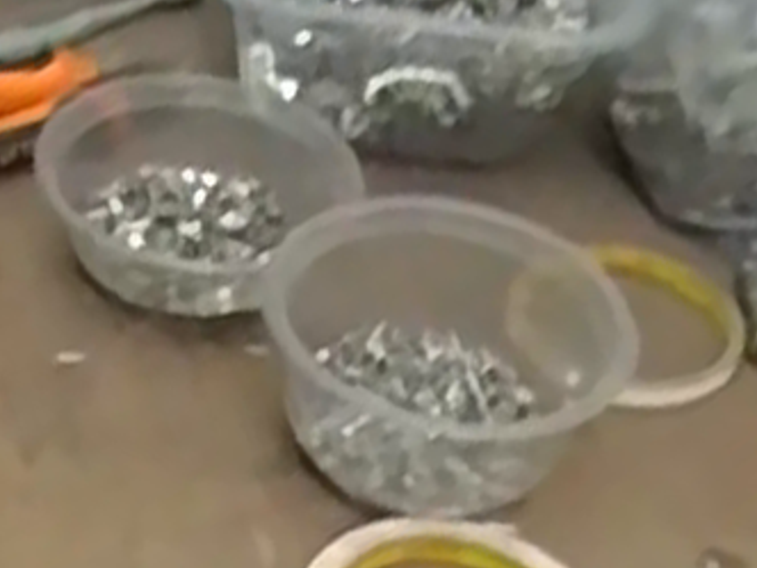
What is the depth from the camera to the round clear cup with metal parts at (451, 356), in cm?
58.5
